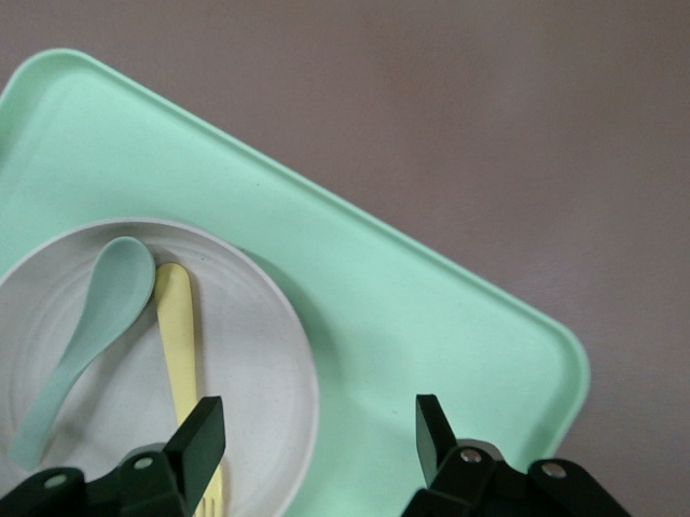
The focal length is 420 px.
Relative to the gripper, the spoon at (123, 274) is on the left.
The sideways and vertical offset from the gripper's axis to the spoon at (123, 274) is 114 mm left and 44 mm up.
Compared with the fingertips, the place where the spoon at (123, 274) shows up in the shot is higher.
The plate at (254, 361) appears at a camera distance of 247 mm.
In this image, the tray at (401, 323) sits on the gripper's right.
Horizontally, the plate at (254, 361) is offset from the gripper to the left.
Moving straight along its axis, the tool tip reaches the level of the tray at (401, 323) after 85 mm.
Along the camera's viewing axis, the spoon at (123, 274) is 232 mm out.
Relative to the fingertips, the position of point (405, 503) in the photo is lower.
